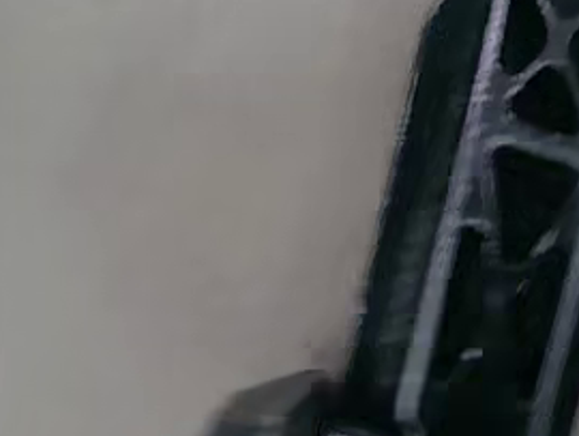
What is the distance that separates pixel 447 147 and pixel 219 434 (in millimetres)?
34

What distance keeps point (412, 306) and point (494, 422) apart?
0.049 feet

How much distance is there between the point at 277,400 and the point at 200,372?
2.3 cm

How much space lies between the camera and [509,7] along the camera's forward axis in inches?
3.17

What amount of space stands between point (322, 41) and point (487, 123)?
26 mm

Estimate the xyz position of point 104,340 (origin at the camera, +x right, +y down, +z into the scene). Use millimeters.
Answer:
(-22, 15, 106)

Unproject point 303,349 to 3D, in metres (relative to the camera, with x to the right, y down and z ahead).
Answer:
(0.002, 0.016, 0.101)

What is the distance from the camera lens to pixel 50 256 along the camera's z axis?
0.11 m

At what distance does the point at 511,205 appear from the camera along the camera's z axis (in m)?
0.08

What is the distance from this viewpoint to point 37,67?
0.11 meters

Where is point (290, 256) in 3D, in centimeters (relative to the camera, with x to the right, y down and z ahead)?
(0.0, 0.5, 10.1)

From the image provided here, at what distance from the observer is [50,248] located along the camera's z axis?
4.21 inches

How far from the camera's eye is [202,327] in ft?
0.34

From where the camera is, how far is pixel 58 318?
107 millimetres

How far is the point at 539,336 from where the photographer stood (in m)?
0.08

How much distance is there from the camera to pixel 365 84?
0.10 m

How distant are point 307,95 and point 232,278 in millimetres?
23
